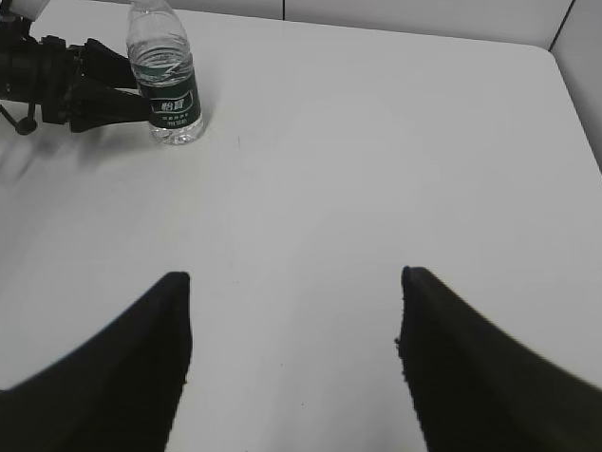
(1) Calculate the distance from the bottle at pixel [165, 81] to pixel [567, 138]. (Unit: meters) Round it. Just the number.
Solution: 0.44
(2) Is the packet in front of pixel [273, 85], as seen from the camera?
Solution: no packet in this image
